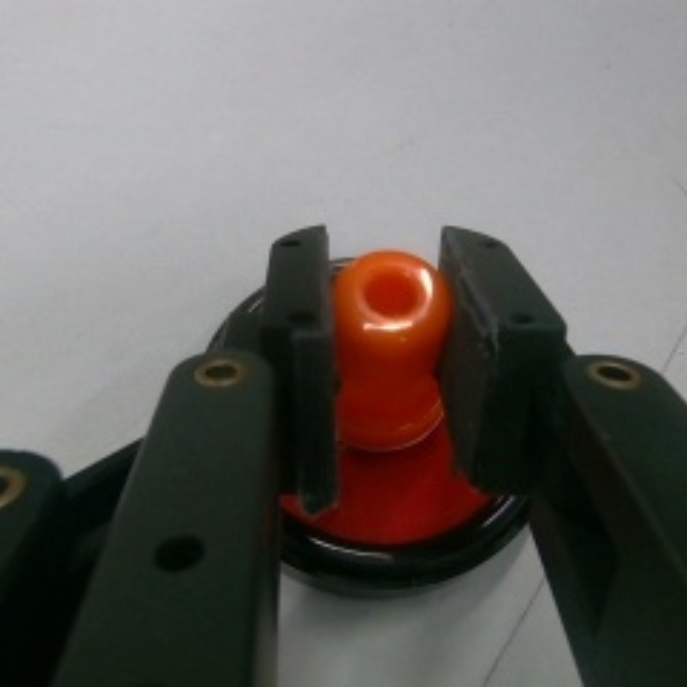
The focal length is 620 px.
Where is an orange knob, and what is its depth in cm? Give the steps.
Pixel: (387, 290)
Endpoints: (390, 253), (390, 447)
Apparent size = 447 - 253 = 194 px
Actual size ~ 3.2 cm
Depth = focal length * actual size / apparent size = 620 * 3.2 / 194 = 10.2 cm
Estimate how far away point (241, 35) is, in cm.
19.8
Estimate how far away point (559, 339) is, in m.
0.077
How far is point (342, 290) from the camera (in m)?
0.097
